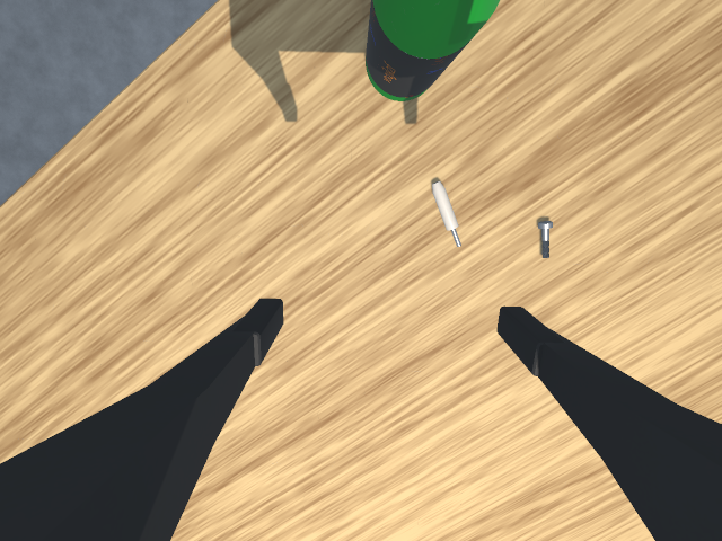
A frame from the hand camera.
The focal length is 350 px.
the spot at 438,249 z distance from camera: 31.2cm
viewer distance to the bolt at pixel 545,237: 30.3cm
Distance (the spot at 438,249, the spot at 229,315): 20.4cm
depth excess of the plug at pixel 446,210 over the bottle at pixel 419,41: 13.6cm
